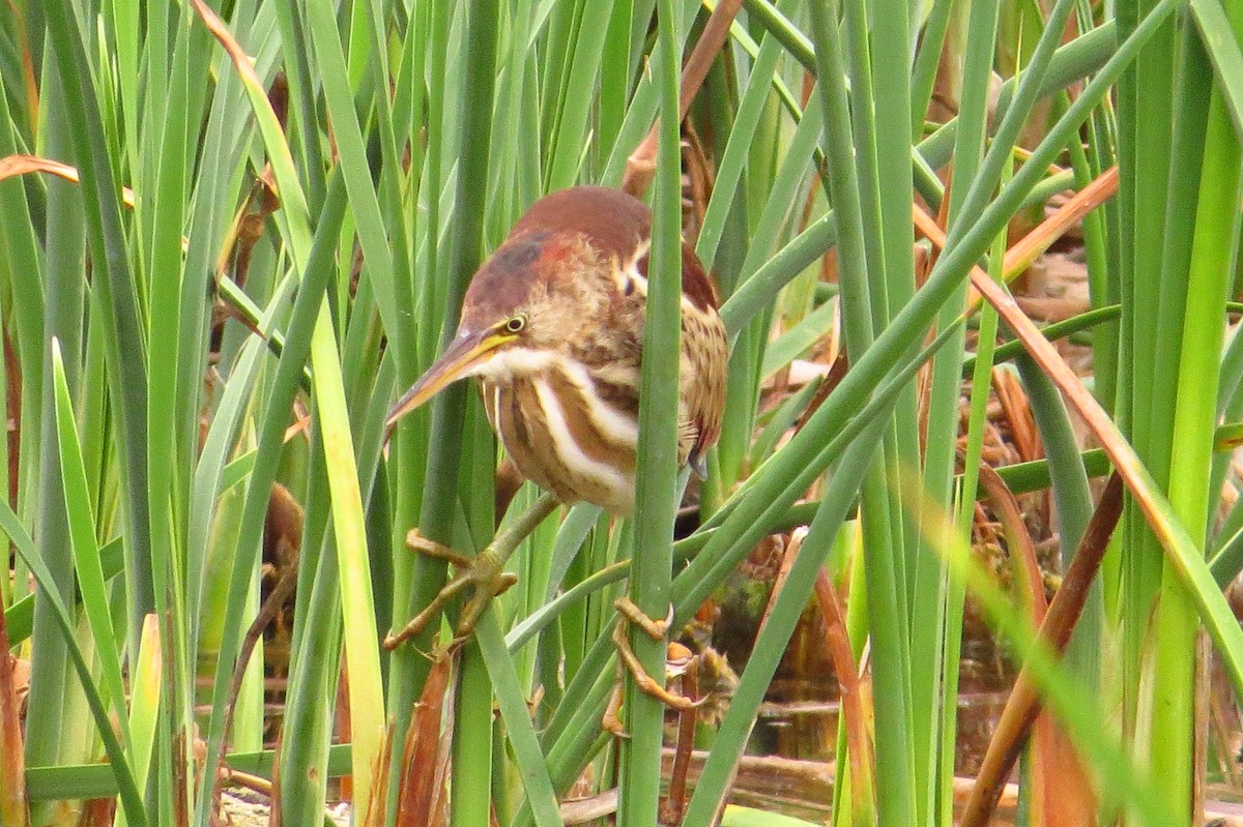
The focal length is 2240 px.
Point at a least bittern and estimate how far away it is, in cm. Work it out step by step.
Location: (568, 368)
Edge pixels: (464, 638), (624, 194)
Apparent size = sqrt((624 - 464)^2 + (638 - 194)^2) = 472 px
True size: about 15.0 cm
Depth = focal length * true size / apparent size = 2240 * 15.0 / 472 = 71.2 cm
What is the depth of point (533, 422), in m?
0.715
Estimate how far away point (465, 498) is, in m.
0.647
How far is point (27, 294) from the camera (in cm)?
74.2
